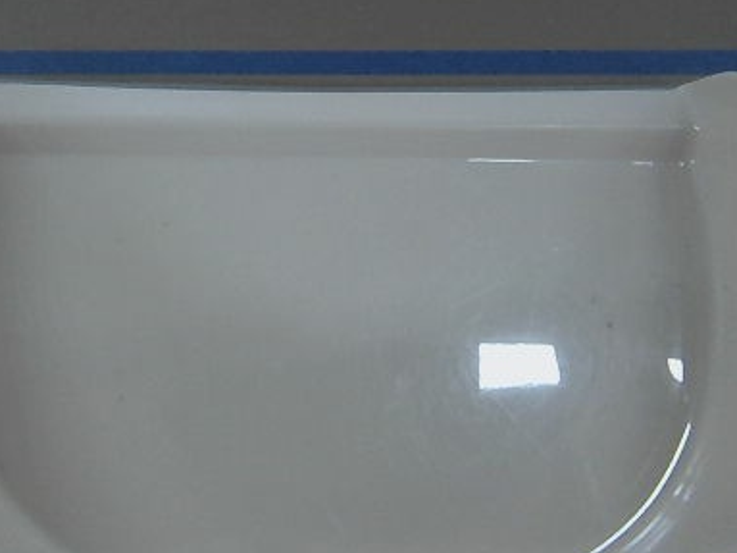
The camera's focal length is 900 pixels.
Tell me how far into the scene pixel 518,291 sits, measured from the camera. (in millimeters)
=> about 246 millimeters
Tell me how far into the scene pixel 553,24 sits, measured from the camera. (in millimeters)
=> about 295 millimeters
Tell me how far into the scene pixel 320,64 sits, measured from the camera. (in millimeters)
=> about 284 millimeters
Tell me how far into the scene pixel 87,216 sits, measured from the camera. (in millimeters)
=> about 250 millimeters
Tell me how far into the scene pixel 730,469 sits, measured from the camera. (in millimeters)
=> about 221 millimeters
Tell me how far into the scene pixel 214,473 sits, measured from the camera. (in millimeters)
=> about 220 millimeters
